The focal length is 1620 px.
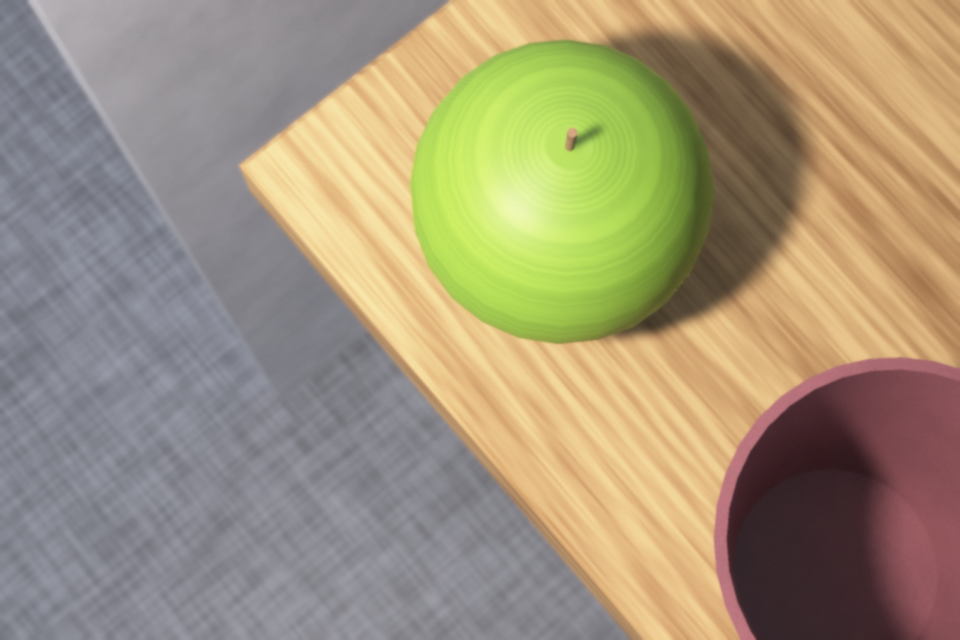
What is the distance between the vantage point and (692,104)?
482 millimetres

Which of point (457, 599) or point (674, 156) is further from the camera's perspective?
point (457, 599)

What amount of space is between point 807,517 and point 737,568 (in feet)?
0.080

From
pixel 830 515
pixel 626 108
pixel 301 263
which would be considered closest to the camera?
pixel 626 108

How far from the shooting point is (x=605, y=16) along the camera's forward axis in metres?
0.489

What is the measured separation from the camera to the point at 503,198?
0.401 metres

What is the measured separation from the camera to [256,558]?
1.262 meters

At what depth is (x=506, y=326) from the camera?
1.396ft

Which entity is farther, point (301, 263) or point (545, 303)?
point (301, 263)

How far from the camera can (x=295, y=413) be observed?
1289 millimetres

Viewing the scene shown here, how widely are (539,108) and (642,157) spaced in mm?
28

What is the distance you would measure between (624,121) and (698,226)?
3.6 centimetres

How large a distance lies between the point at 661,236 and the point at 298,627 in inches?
35.49

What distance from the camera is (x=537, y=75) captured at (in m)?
0.409

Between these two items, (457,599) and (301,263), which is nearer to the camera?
(301,263)

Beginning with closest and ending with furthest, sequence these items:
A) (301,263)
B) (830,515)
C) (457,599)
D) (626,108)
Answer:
(626,108), (830,515), (301,263), (457,599)

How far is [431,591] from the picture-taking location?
49.50 inches

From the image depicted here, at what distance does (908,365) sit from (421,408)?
920 millimetres

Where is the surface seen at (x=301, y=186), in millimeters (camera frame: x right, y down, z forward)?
(-53, -39, 476)

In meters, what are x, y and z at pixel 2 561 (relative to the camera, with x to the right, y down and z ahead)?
(-0.372, 0.188, 1.260)

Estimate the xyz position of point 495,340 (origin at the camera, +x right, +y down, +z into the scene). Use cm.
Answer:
(0.4, 0.6, 46.5)

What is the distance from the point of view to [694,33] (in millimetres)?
488

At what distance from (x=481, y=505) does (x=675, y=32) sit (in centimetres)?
82.1
